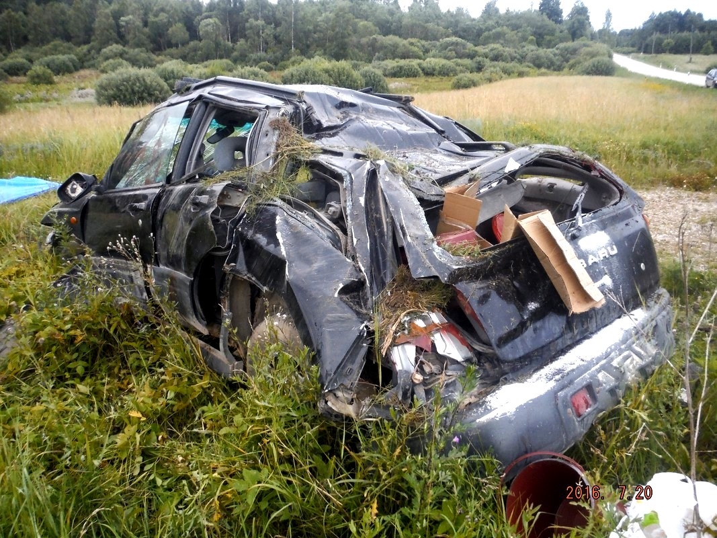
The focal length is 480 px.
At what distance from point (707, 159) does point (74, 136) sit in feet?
37.8

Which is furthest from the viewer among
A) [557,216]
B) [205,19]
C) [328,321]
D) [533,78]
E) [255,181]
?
[205,19]

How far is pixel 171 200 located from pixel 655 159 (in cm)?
843

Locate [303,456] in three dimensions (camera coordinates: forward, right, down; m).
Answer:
(2.03, -0.23, 0.79)

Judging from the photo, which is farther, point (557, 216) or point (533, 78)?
point (533, 78)

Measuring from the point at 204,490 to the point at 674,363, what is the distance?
8.42 feet

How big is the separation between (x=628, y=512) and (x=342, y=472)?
110cm

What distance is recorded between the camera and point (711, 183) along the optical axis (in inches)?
294

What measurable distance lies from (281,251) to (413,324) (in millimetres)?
722

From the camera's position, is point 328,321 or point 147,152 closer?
point 328,321

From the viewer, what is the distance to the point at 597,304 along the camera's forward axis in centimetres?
214

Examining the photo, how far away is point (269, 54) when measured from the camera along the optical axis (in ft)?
127

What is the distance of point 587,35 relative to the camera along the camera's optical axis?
53375 mm

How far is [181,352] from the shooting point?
2820 mm

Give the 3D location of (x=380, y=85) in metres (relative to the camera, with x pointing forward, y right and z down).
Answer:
(24.05, 1.11, -9.17)

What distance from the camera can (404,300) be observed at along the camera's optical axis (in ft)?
6.68

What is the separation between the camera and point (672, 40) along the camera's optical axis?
3978 centimetres

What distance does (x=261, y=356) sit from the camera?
2178 mm

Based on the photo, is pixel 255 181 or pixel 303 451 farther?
pixel 255 181

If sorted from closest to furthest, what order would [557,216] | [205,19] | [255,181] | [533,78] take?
[255,181]
[557,216]
[533,78]
[205,19]

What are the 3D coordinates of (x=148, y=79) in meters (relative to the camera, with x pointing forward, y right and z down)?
(20.53, -8.96, -8.06)

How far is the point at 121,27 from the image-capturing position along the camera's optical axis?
138 ft

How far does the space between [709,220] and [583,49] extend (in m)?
43.9
